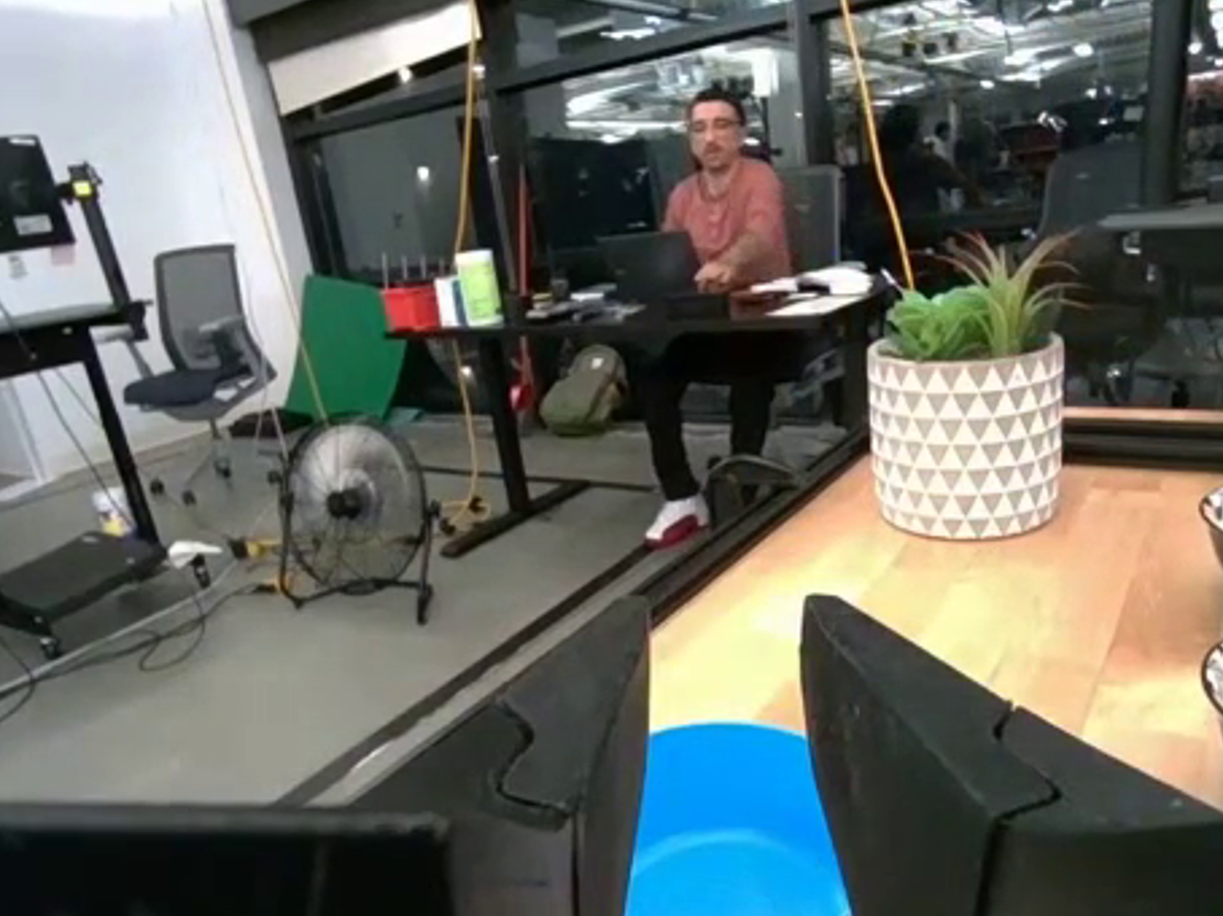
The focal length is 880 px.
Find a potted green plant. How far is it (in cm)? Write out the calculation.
Position in the image: (963, 365)
Edge pixels: (869, 380), (1060, 391)
Size in the image = √((1060 − 869)² + (391 − 380)²) = 191 px
True size ≈ 12.5 cm
Depth = focal length × true size / size in the image = 880 × 12.5 / 191 = 57.6 cm
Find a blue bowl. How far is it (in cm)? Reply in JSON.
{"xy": [736, 898], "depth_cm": 32.8}
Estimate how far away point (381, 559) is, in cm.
258.0
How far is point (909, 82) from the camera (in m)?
3.223
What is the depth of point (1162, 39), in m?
1.103
